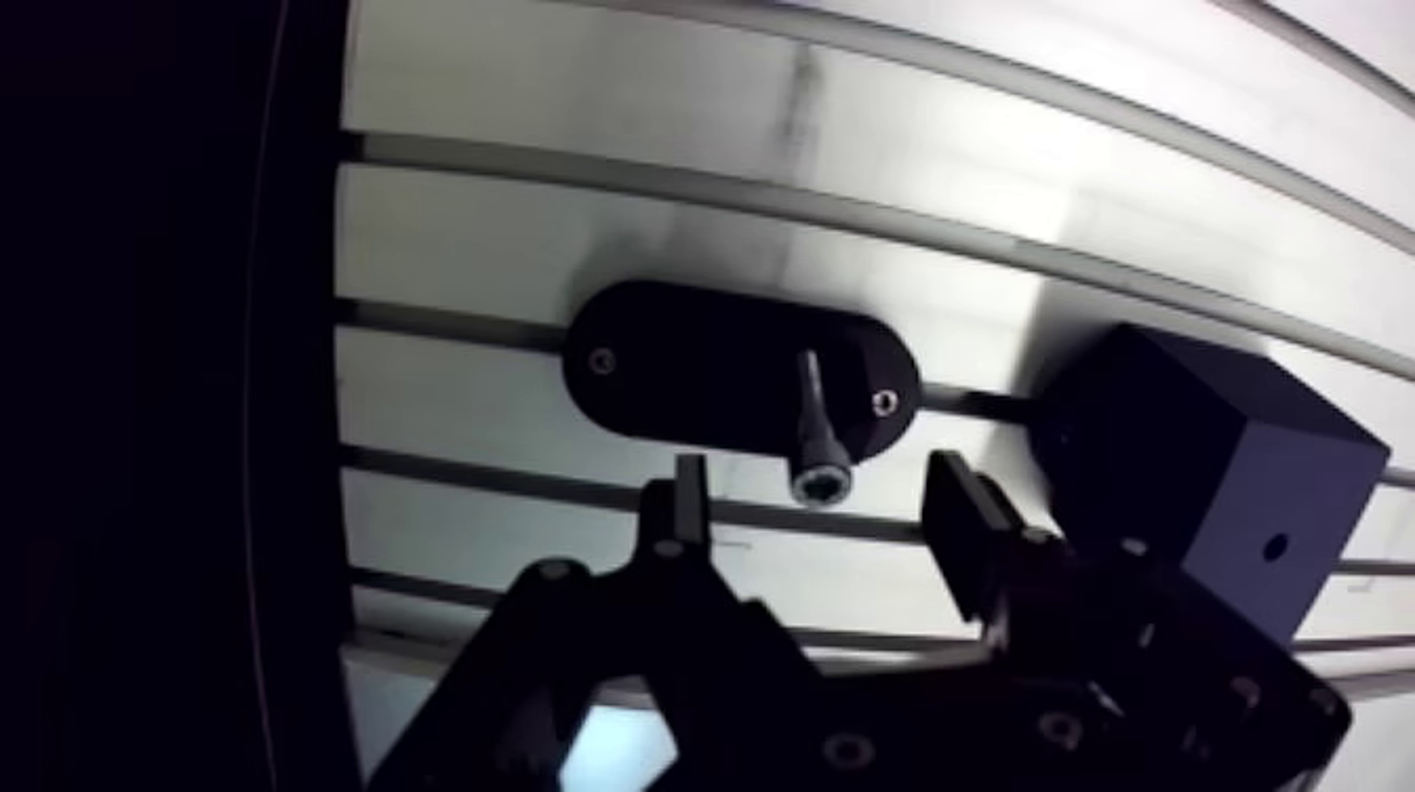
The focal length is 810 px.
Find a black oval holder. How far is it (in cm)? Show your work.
Position in the image: (695, 375)
Endpoints: (563, 347), (921, 398)
Apparent size = √((921 - 563)² + (398 - 347)²) = 362 px
True size ≈ 10.5 cm
Depth = focal length · true size / apparent size = 810 · 10.5 / 362 = 23.5 cm
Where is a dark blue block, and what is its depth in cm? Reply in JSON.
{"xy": [1211, 487], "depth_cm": 17.9}
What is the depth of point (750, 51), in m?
0.20
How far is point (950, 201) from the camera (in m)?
0.21
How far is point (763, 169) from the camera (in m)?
0.21
